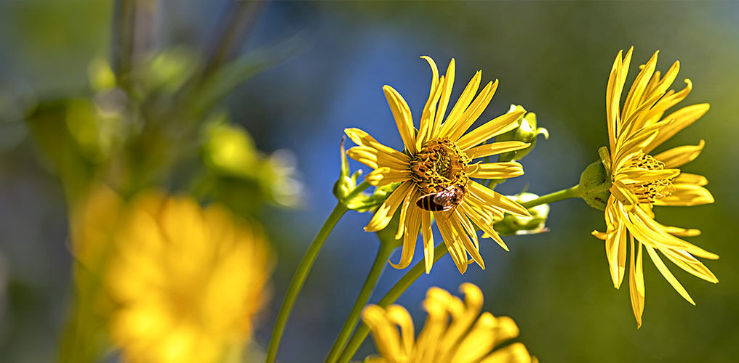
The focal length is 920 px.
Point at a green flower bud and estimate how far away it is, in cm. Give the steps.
Location: (351, 185)
Opposite edges: (339, 172), (378, 207)
Size in pixels = sqrt((378 - 339)^2 + (207 - 172)^2) = 52 px
Actual size ≈ 1.4 cm
Distance = focal length * actual size / size in pixels = 920 * 1.4 / 52 = 24.8 cm
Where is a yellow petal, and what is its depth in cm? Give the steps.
Location: (613, 99)
Opposite edges: (612, 155), (619, 50)
Size in pixels = sqrt((619 - 612)^2 + (155 - 50)^2) = 105 px
Actual size ≈ 2.8 cm
Distance = focal length * actual size / size in pixels = 920 * 2.8 / 105 = 24.5 cm
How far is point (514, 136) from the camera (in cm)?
24.7
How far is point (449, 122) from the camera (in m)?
0.244
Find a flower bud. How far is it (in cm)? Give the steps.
Location: (344, 177)
Opposite edges: (342, 199), (343, 137)
Size in pixels = sqrt((343 - 342)^2 + (199 - 137)^2) = 62 px
Actual size ≈ 1.6 cm
Distance = focal length * actual size / size in pixels = 920 * 1.6 / 62 = 23.7 cm
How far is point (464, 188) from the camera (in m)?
0.241
